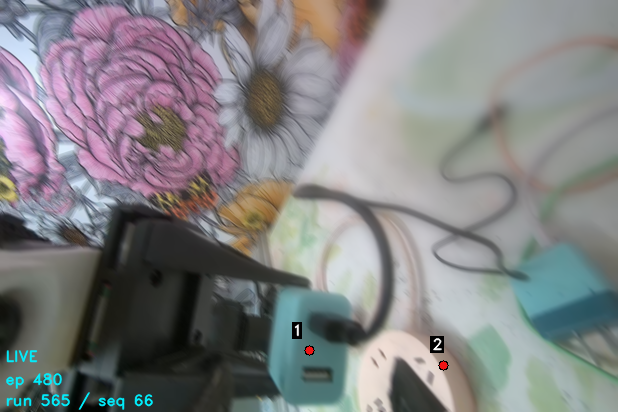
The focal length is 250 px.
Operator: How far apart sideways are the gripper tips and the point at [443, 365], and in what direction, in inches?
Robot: right by 4.2
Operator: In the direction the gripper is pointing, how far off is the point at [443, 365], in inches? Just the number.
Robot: 2.7
